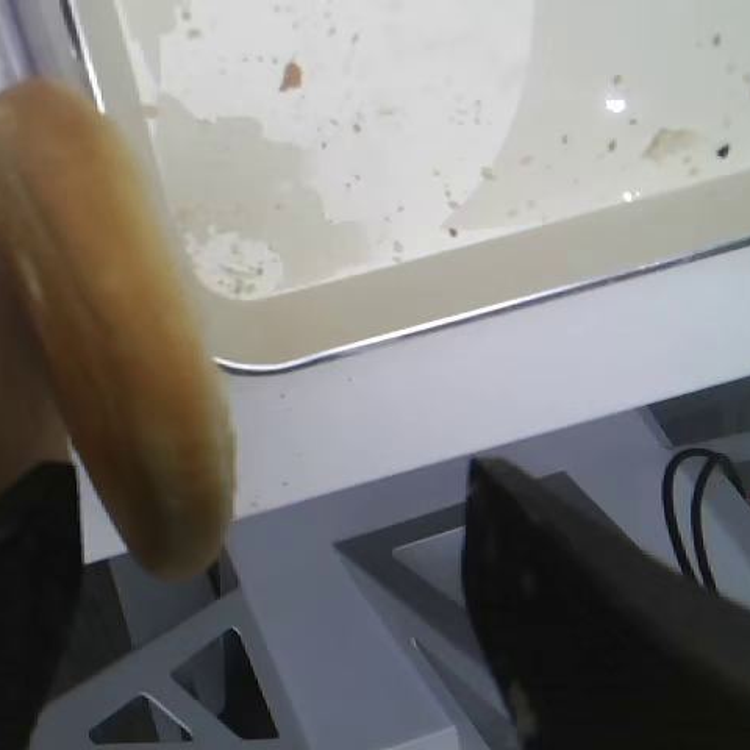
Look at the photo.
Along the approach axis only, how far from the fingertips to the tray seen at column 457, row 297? The tray seen at column 457, row 297: 8.5 cm.
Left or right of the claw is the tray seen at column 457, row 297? From what I can see, right.
